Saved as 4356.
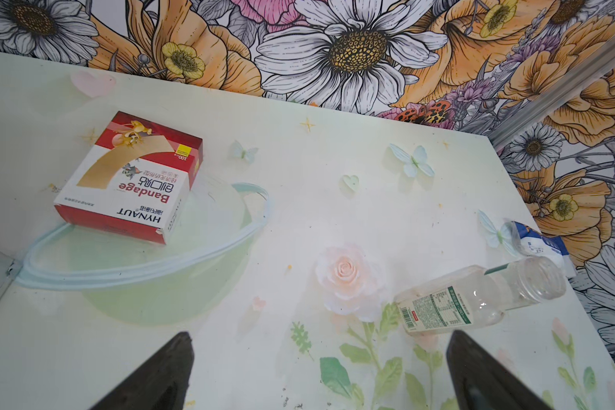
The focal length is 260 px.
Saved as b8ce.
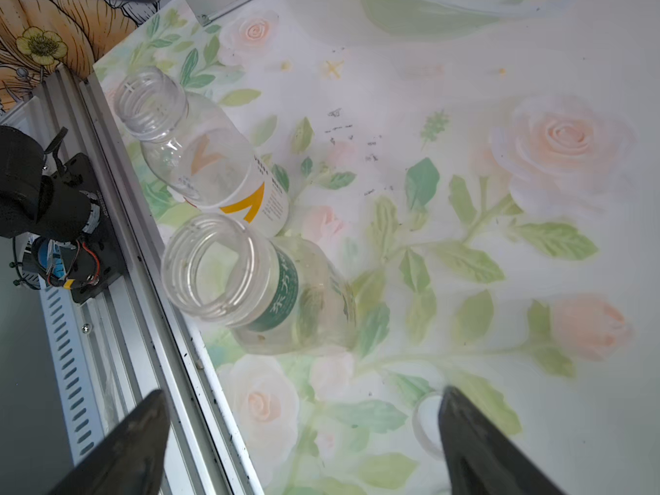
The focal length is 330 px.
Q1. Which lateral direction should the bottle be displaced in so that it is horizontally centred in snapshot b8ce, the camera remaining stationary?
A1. Right

